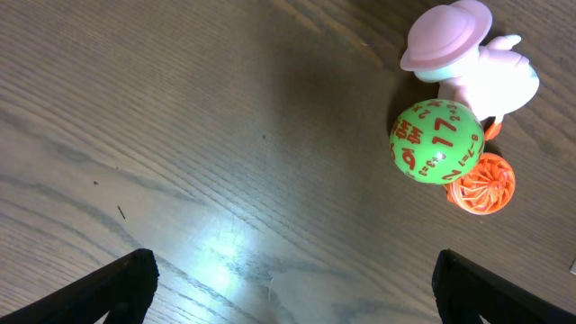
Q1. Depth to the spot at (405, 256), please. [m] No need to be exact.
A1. 0.27 m

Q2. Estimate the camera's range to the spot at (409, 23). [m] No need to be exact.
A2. 0.25 m

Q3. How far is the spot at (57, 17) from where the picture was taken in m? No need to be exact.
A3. 0.25 m

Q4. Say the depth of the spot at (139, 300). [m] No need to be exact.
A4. 0.09 m

